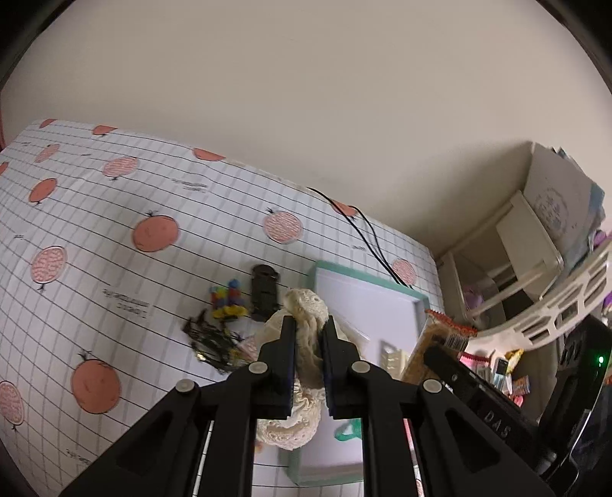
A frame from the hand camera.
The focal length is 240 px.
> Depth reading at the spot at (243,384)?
6.9 centimeters
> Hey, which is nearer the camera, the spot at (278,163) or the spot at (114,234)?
the spot at (114,234)
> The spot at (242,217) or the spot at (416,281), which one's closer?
the spot at (242,217)
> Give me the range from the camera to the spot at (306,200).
43.0 centimeters
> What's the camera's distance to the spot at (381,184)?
46.2 centimeters
